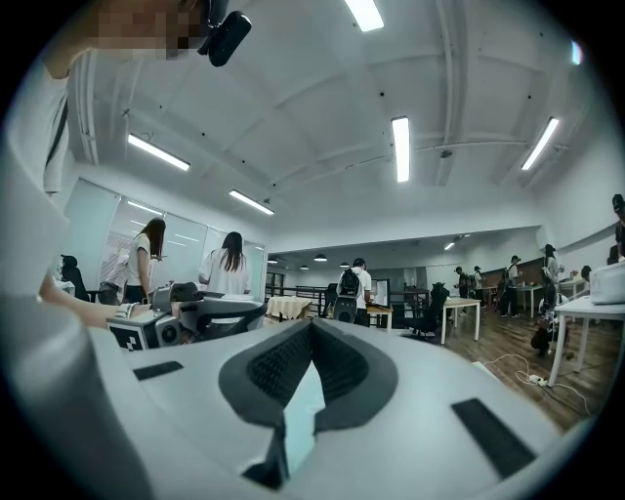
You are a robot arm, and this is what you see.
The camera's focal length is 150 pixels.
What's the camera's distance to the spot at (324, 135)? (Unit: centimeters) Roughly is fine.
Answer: Somewhere near 245 centimeters.
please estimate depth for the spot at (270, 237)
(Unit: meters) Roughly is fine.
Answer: It's roughly 5.74 meters from the lens.
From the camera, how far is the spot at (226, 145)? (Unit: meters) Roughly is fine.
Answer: About 2.60 meters from the camera.
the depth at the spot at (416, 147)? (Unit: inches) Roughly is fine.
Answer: The spot at (416, 147) sits about 88 inches away.
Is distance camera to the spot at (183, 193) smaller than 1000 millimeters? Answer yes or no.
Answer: No
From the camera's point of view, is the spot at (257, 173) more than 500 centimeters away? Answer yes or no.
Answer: No
